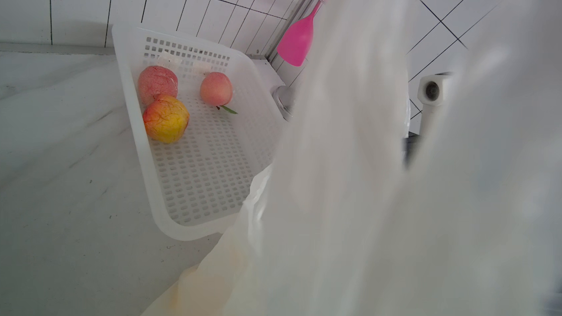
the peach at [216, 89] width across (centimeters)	7
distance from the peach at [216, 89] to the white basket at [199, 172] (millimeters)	169
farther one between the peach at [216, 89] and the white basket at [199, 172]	peach
